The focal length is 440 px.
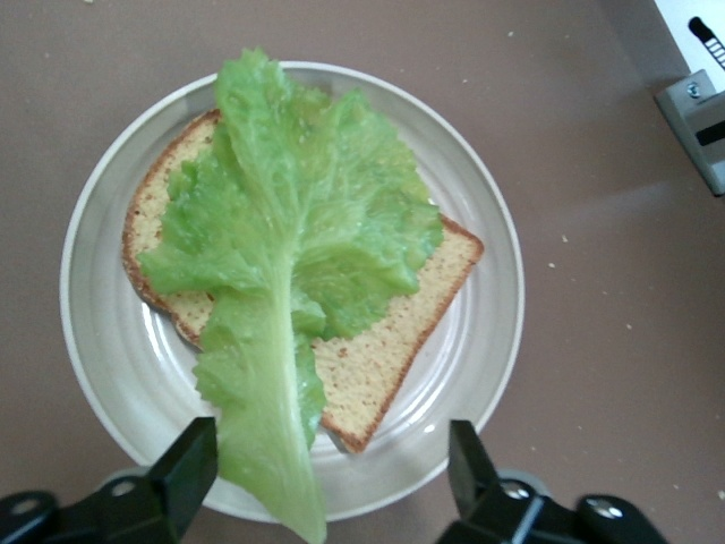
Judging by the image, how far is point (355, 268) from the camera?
7.02 inches

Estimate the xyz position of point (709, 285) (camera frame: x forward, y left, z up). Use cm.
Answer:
(29.2, -23.2, -0.7)

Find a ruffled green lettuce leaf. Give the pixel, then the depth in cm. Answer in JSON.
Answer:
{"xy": [296, 227], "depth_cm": 16.6}

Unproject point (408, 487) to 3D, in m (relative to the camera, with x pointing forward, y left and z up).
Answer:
(0.189, -0.019, -0.093)

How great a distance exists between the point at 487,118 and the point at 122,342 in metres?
0.225

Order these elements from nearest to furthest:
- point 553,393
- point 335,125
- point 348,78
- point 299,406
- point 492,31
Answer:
1. point 299,406
2. point 335,125
3. point 348,78
4. point 553,393
5. point 492,31

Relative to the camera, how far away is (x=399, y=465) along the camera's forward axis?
0.198 metres

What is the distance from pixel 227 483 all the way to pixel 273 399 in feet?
0.187

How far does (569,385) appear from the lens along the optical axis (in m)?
0.250

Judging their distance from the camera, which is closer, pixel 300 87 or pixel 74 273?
pixel 74 273

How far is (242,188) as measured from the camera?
17.0 cm

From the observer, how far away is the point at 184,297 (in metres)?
0.179

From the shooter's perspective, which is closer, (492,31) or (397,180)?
(397,180)

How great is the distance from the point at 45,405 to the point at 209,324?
87mm

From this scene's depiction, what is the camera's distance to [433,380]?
0.216 metres

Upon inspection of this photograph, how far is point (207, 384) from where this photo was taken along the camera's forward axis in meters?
0.157

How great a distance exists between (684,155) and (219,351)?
0.328 m

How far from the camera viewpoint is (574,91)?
0.281 metres

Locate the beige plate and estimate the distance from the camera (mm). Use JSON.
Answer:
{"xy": [476, 375], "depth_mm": 214}
